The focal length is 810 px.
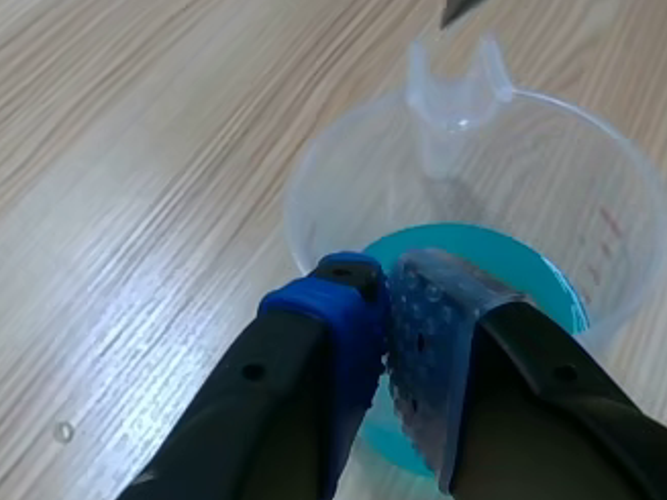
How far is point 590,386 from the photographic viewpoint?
0.280ft

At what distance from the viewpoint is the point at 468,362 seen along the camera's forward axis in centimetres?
9.8

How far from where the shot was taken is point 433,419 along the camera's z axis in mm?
110

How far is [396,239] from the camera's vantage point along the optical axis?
0.843 feet

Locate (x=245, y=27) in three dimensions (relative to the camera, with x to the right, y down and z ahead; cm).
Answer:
(-4.1, -10.5, 37.8)

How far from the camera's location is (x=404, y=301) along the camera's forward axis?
0.381ft

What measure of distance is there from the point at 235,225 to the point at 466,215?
0.306 ft

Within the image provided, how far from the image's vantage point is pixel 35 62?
362 millimetres

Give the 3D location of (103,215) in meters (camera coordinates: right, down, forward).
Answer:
(-0.089, -0.013, 0.309)

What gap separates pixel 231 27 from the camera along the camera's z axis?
37.8 centimetres

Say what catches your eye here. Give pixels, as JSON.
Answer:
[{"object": "beaker", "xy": [480, 186]}]

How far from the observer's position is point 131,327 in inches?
10.97

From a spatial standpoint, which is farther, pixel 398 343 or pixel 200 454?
pixel 398 343

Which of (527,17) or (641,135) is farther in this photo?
(527,17)

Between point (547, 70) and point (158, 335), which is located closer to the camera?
point (158, 335)

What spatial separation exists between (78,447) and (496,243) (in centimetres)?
14.7

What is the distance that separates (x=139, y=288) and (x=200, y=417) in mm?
217

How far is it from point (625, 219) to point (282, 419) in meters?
0.153
